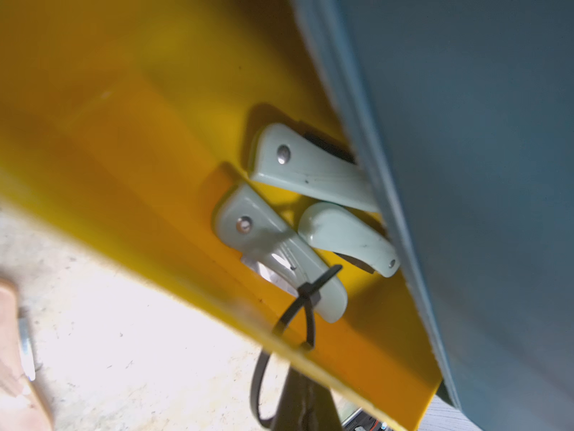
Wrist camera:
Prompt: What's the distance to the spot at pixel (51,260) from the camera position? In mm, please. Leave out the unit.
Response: 131

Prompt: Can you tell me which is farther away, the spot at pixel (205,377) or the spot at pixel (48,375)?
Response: spot at pixel (205,377)

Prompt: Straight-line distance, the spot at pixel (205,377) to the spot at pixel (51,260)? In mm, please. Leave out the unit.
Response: 140

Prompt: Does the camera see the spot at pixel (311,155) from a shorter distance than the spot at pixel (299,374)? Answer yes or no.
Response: no

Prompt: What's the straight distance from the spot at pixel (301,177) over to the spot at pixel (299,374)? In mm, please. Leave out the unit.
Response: 76

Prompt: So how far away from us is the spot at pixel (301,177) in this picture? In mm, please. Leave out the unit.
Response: 115

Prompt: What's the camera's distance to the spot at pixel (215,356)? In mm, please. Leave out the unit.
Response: 204

